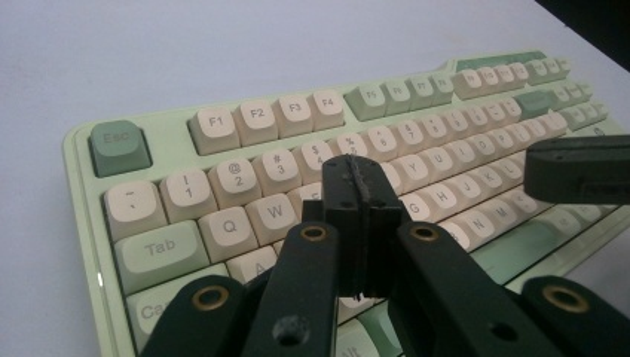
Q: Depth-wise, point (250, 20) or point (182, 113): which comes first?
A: Point (182, 113)
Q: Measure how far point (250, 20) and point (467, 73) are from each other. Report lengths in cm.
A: 16.8 cm
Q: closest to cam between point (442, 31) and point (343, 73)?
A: Point (343, 73)
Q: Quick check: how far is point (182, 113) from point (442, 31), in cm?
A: 29.5 cm
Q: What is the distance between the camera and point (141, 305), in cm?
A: 9.7 cm
